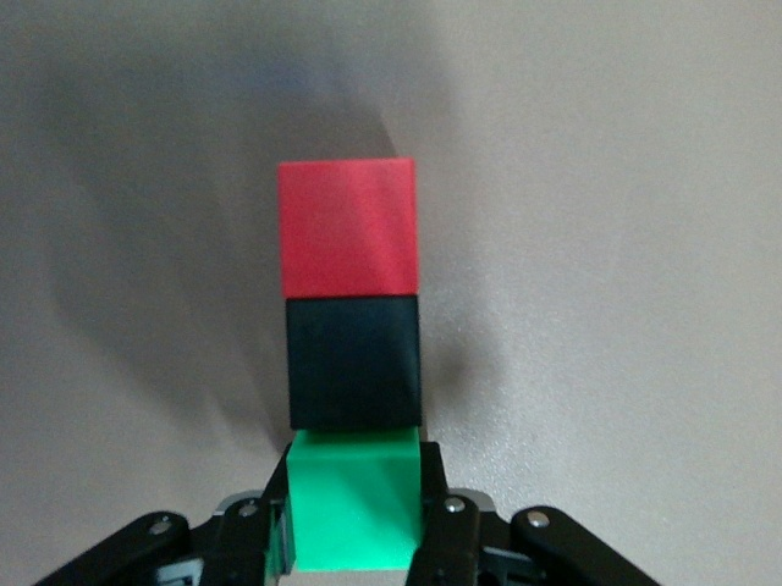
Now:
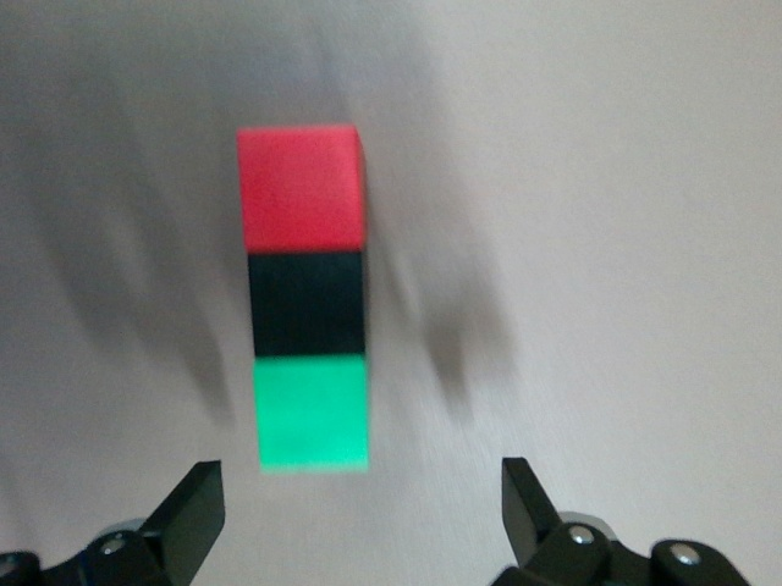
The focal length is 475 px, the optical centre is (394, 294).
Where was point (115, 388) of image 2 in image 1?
[119, 454]
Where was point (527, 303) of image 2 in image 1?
[583, 366]
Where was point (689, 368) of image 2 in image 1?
[763, 441]
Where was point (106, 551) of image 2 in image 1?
on the gripper
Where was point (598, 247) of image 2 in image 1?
[663, 306]
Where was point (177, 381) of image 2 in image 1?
[189, 447]
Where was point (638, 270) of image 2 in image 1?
[707, 332]
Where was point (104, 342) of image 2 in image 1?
[108, 402]
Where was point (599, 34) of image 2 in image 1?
[669, 73]
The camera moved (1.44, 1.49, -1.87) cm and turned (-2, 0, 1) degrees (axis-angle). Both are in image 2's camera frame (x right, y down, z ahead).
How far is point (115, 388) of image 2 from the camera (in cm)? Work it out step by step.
Match in image 1: (119, 454)
Lens distortion: small
Corrected for the turn = (119, 454) rotated by (2, 0, -1) degrees = (125, 440)
Disparity in y = 440 - 388 = 52 px
Pixels from centre = 440 - 294 = 146 px
Depth = (focal length × move down - pixels from centre × move ahead) / disparity = (475 × 1.49 - 146 × (-1.87)) / 52 = (707.75 - (-273.02)) / 52 = 980.77 / 52 = 18.9 cm
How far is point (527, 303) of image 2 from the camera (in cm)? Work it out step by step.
Match in image 1: (583, 366)
Lens distortion: small
Corrected for the turn = (583, 366) rotated by (2, 0, -1) degrees = (583, 346)
Disparity in x = 583 - 527 = 56 px
Pixels from centre = 583 - 394 = 189 px
Depth = (focal length × move right - pixels from centre × move ahead) / disparity = (475 × 1.44 - 189 × (-1.87)) / 56 = (684 - (-353.43)) / 56 = 1037.43 / 56 = 18.5 cm
